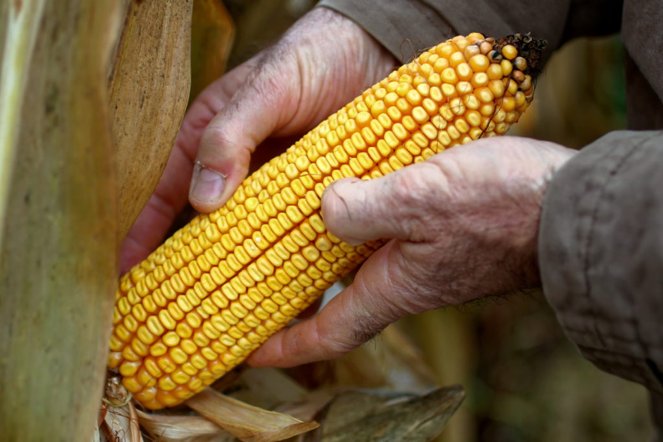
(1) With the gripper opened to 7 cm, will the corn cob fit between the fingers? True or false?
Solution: True
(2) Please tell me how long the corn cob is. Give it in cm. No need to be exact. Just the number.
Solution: 20
